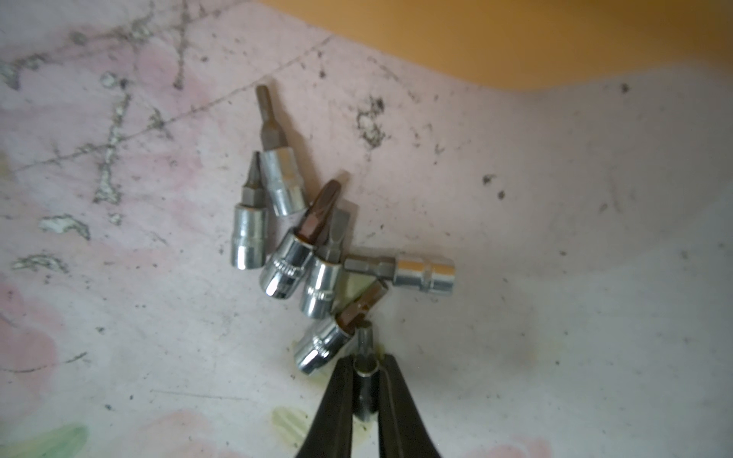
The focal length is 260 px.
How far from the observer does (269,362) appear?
0.099m

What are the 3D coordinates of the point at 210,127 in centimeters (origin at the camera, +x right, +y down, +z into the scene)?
(-4.7, -2.7, 7.9)

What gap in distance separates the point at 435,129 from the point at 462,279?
0.047 m

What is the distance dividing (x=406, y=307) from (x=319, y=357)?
3.4 cm

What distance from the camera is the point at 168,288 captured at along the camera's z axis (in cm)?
9.3

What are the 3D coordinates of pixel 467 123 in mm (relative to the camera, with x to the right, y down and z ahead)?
(31, -27, 75)

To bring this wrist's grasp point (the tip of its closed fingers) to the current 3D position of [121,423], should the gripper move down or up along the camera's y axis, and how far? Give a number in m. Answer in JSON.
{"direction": "down", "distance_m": 0.029}

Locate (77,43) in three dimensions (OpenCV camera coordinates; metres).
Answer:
(-0.083, -0.049, 0.075)

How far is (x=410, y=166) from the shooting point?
7.9 centimetres

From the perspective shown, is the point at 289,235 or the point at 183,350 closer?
the point at 289,235

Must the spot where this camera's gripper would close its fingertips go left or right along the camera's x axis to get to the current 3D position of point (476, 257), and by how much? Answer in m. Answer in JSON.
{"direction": "right", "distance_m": 0.037}

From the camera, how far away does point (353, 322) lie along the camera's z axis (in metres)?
0.085

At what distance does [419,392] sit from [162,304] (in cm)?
10.2

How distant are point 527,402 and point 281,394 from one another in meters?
0.096

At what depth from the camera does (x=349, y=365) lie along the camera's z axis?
88 millimetres

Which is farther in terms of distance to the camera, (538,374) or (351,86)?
(538,374)

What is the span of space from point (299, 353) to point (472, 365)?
0.209 feet

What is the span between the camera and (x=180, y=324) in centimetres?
9.7

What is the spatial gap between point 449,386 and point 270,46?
123 millimetres

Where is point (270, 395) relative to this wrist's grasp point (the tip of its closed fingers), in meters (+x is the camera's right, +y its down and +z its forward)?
(-0.038, 0.014, 0.008)

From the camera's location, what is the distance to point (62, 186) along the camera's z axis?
85mm

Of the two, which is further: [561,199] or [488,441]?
[488,441]

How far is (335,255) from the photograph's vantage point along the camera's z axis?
8.0cm

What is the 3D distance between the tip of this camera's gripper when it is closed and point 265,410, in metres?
0.046

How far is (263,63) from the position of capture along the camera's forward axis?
0.074m
